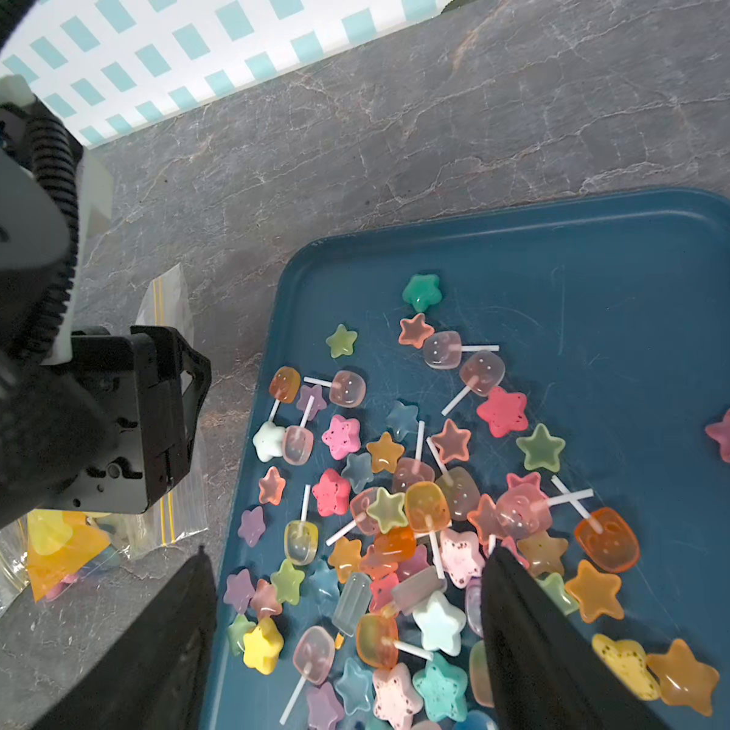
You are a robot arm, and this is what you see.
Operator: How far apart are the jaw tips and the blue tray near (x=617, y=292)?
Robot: Looks like 209 mm.
